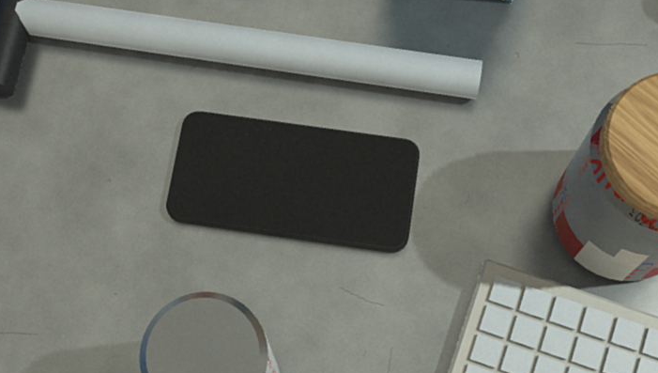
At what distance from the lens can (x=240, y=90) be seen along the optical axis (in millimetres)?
731

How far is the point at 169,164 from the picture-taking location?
716 mm

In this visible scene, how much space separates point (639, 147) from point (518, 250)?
144mm

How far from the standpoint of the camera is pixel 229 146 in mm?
710

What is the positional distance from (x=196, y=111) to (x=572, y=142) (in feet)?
0.804

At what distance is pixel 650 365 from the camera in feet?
2.152

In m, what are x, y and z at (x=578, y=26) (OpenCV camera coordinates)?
(0.167, -0.107, 0.741)

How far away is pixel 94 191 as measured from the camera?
2.332ft

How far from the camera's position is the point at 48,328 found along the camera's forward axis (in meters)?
0.684

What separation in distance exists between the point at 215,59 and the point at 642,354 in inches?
12.83

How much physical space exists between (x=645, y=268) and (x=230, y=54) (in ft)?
0.956

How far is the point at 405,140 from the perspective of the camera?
0.710m

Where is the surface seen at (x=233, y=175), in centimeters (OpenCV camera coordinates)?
(-6.1, -0.7, 70.4)

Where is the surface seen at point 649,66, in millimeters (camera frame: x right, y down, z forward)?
(211, -79, 732)

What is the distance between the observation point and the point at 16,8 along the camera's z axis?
72.3cm

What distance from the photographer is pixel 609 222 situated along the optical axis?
0.602 metres
